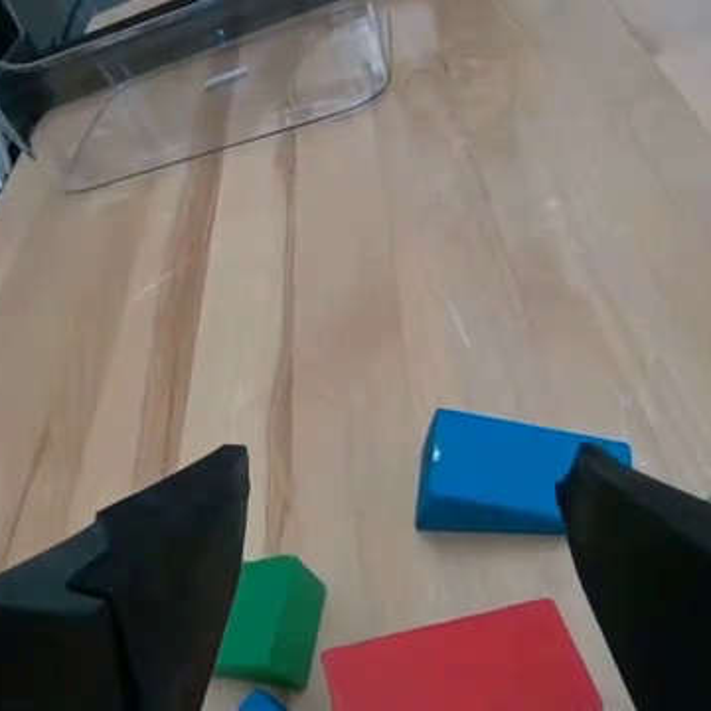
Direction to move the green cube at (277, 609) so it's aligned with the gripper (right/left, image frame)? Answer: Right
Image-space vertical direction needed to move the green cube at (277, 609) onto the blue block at (496, 463): up or down? Answer: Up
In this photo, which way must the blue block at (496, 463) travel vertically to reach the red block at (492, 660): up or down? Answer: Down
In this wrist photo, which way must the red block at (492, 660) be shifted sideways to sit at the horizontal centre? Answer: Left
Which direction should the gripper move sideways to line up with the blue block at (496, 463)? Answer: Right
